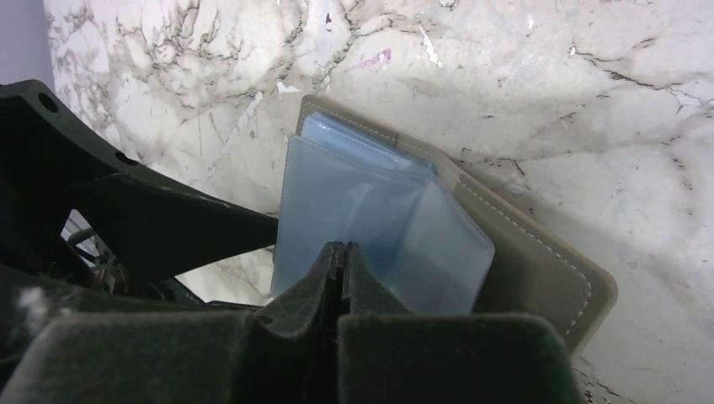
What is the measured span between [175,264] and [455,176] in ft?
0.452

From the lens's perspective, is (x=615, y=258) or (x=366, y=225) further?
(x=366, y=225)

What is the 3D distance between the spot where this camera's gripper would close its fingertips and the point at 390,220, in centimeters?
2.4

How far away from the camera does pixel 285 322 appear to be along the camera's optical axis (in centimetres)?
7.1

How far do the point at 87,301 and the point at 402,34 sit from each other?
0.465 ft

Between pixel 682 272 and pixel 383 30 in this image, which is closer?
pixel 682 272

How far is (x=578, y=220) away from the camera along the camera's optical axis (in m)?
0.117

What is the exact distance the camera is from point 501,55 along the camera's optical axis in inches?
4.91

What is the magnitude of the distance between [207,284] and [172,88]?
15.5cm

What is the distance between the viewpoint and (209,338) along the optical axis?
32 mm

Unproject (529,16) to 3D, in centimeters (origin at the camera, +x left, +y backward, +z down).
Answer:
(-5.5, -11.7, -6.1)

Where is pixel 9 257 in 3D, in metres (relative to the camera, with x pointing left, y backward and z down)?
(0.111, -0.114, 0.017)

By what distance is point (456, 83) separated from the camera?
0.136 meters

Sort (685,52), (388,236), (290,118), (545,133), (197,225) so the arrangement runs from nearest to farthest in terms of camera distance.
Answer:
(685,52) → (545,133) → (388,236) → (197,225) → (290,118)

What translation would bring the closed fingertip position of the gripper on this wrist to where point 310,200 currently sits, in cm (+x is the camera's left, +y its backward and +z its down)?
(1.6, -0.5, -2.0)

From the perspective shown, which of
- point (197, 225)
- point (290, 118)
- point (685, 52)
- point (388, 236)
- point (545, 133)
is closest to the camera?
point (685, 52)

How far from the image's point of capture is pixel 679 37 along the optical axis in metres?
0.096

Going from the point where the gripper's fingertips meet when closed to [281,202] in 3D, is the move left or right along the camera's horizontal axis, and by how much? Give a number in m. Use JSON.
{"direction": "left", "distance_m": 0.029}

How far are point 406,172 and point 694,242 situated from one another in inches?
3.39

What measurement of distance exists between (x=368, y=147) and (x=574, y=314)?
8.8 cm

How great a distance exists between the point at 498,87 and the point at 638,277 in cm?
7.4

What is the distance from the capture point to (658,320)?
0.354 ft

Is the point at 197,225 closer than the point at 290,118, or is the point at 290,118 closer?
the point at 197,225

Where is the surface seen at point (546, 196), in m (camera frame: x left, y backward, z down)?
(-0.063, -0.123, -0.003)

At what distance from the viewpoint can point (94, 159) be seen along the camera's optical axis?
0.458ft

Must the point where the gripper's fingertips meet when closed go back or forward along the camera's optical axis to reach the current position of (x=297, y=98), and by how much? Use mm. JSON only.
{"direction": "forward", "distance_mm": 43}

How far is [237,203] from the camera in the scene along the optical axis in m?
0.244
